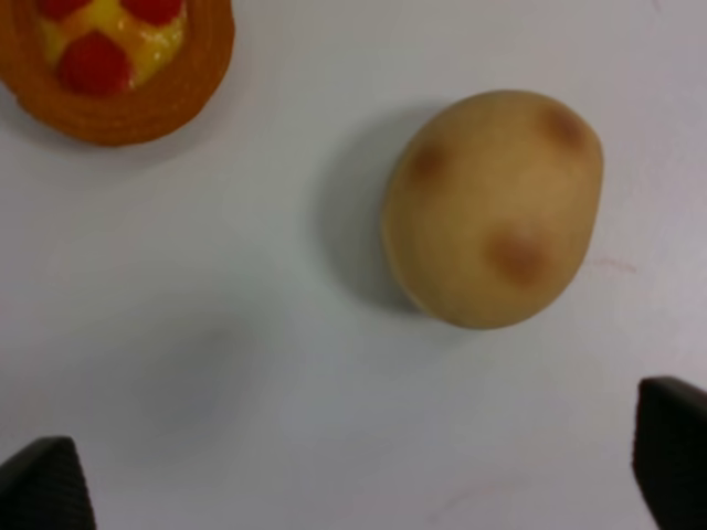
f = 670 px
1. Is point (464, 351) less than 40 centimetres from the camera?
yep
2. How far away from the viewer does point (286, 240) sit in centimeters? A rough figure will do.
Somewhere near 23 centimetres.
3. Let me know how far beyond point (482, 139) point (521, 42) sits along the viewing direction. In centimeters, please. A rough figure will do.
That's about 6 centimetres.
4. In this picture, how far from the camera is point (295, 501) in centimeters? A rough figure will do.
23 centimetres or so.
